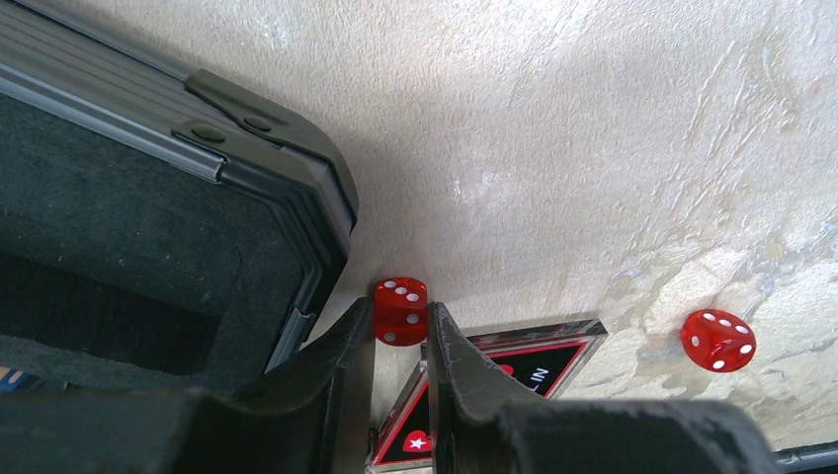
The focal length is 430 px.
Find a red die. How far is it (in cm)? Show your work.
Location: (399, 301)
Endpoints: (400, 277), (400, 345)
Size in pixels = 345 - 277 = 68 px
Actual size: about 2.3 cm
Depth = focal length * actual size / size in pixels = 430 * 2.3 / 68 = 14.5 cm
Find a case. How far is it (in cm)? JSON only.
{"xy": [179, 195], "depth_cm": 7.9}
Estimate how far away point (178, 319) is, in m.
0.111
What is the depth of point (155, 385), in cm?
9.9
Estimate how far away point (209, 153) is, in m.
0.074
